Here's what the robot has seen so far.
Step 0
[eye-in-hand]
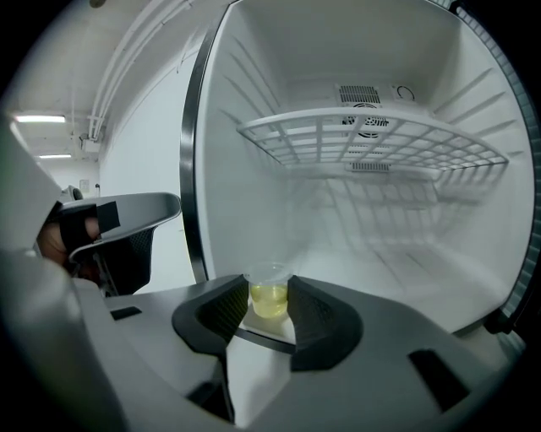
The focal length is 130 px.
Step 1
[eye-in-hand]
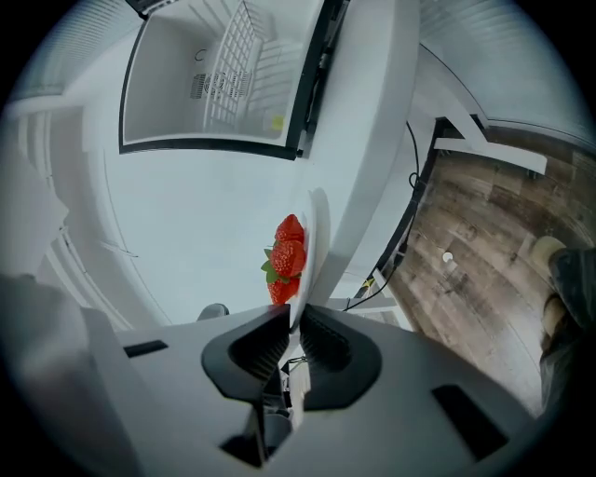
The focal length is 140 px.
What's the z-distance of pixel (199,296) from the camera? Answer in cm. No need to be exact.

108 cm

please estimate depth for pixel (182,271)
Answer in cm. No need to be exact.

90 cm

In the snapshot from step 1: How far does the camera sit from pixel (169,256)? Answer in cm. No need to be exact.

82 cm

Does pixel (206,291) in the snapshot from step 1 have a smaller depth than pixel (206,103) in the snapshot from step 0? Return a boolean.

false

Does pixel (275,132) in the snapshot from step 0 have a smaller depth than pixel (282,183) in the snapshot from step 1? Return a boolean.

true

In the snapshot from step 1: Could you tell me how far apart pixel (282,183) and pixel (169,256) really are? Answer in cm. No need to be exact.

99 cm

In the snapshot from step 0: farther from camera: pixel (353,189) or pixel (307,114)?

pixel (353,189)

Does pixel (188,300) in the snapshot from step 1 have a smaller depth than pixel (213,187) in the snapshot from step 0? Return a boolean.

false

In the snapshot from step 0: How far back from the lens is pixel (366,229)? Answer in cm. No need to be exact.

22 cm

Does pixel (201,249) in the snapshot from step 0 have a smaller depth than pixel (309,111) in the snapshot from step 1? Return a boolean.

true

